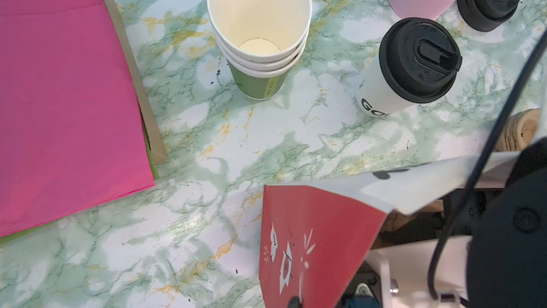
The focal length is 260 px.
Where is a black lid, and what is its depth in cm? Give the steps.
Location: (418, 53)
Opposite edges: (391, 87), (447, 31)
Size in pixels = √((447 − 391)² + (87 − 31)²) = 79 px
Real size ≈ 8.3 cm
Depth = focal length × real size ÷ size in pixels = 260 × 8.3 ÷ 79 = 27.3 cm
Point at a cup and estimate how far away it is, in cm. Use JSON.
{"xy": [259, 6], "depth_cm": 27.3}
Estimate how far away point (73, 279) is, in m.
0.294
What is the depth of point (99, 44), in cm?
28.3
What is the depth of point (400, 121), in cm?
39.5
